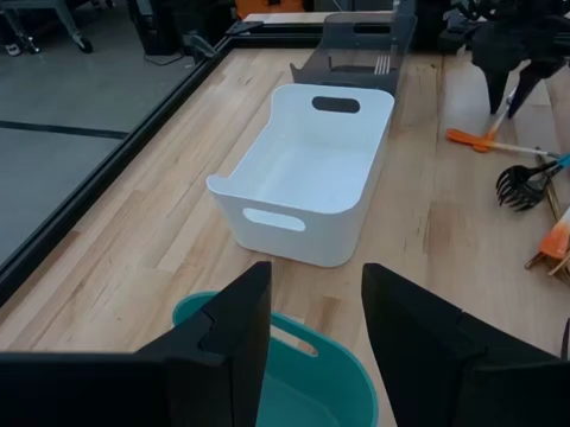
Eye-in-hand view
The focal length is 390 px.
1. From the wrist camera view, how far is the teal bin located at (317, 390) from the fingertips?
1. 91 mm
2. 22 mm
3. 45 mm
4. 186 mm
4
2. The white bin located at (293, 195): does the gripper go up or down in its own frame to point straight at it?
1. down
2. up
1
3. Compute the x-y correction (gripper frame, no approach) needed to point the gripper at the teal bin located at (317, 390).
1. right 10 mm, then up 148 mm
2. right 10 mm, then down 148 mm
2
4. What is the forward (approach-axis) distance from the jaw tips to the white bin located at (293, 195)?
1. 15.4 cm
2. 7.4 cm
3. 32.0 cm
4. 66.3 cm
3
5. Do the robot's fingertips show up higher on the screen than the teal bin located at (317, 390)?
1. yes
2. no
1
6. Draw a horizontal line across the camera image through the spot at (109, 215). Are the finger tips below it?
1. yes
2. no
1
